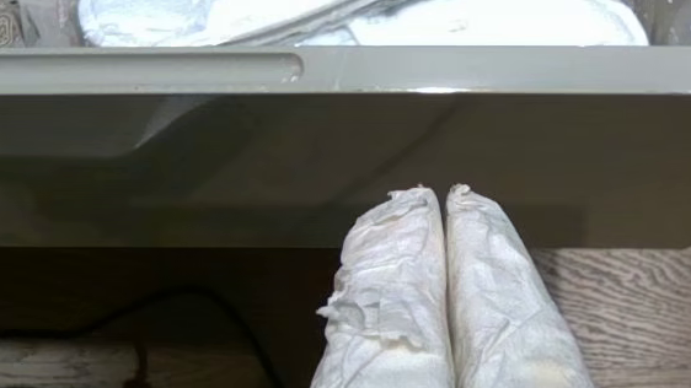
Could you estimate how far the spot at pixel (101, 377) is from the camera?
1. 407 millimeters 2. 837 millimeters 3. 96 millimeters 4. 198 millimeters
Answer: 2
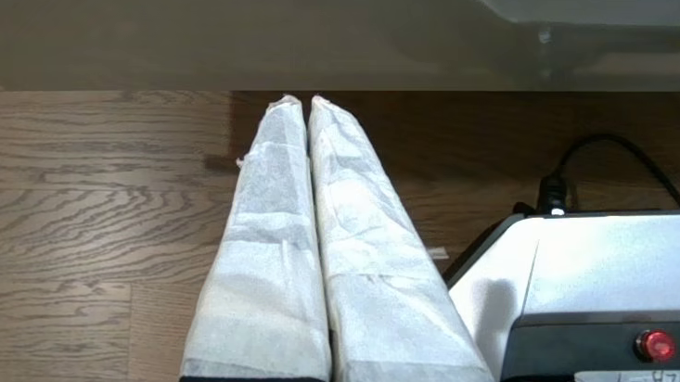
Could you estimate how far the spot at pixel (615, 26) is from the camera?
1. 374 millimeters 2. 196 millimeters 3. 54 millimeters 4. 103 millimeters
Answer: 1
